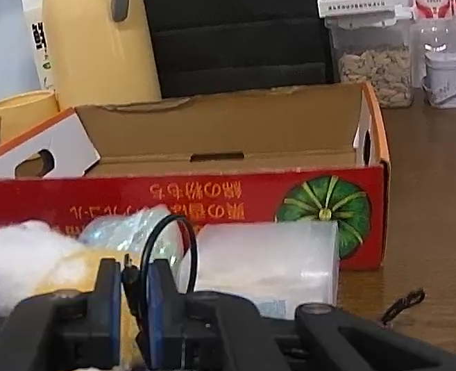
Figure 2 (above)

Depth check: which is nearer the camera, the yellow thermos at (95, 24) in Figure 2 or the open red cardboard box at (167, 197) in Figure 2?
The open red cardboard box
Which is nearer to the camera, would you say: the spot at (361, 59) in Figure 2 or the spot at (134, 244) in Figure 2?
The spot at (134, 244) in Figure 2
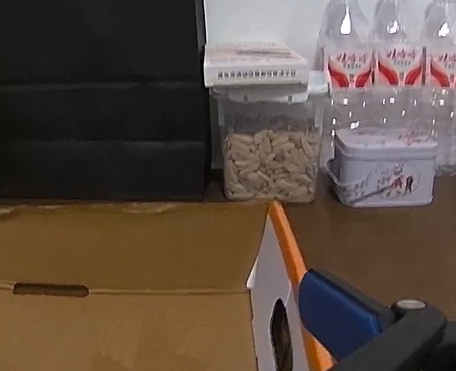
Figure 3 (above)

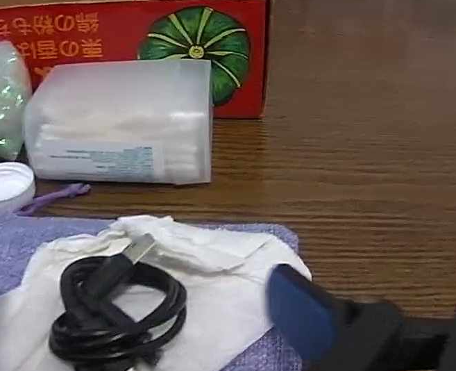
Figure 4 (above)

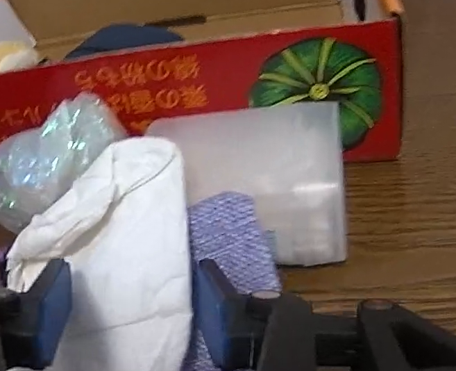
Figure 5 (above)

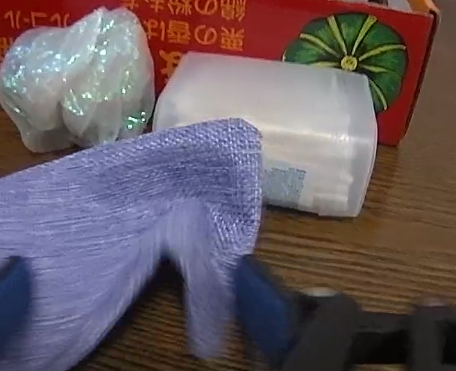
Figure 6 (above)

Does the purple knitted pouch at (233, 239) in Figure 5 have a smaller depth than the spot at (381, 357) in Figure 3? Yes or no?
No
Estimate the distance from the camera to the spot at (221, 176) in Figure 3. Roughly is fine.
0.59 m
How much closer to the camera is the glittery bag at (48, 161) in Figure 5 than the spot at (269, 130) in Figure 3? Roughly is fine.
0.32 m
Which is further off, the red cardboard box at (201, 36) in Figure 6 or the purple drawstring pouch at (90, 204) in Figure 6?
The red cardboard box
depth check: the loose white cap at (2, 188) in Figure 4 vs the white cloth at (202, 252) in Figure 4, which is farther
The loose white cap
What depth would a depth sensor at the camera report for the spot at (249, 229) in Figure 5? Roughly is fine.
0.15 m
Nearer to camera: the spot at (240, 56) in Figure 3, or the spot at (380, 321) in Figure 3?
The spot at (380, 321) in Figure 3
